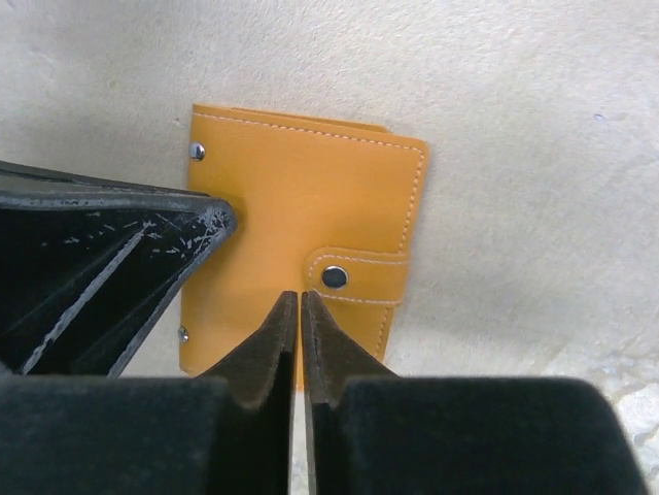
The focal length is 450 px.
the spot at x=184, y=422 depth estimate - 0.031 m
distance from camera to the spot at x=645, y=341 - 0.192 m
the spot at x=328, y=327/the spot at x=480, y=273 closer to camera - The spot at x=328, y=327
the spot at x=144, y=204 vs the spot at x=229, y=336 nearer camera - The spot at x=144, y=204
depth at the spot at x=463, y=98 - 0.162 m
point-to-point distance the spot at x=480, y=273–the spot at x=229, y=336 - 0.103 m
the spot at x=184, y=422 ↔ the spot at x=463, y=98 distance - 0.157 m
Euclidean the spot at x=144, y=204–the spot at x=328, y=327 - 0.062 m
